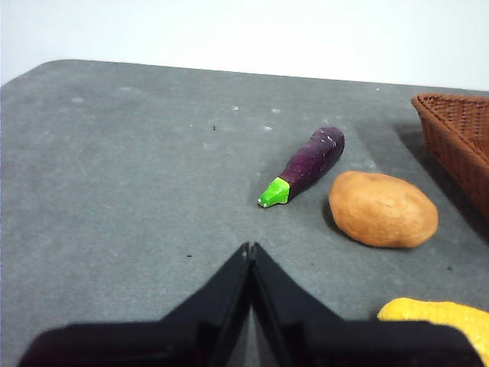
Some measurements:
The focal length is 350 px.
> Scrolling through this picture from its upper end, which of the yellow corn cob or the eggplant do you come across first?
the eggplant
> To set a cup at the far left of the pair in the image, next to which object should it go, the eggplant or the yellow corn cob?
the eggplant
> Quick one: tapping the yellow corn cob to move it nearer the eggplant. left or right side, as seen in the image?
right
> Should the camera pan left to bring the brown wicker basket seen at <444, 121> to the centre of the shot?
no
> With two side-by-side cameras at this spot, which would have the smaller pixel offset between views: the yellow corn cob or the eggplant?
the eggplant
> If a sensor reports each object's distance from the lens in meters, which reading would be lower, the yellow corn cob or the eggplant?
the yellow corn cob
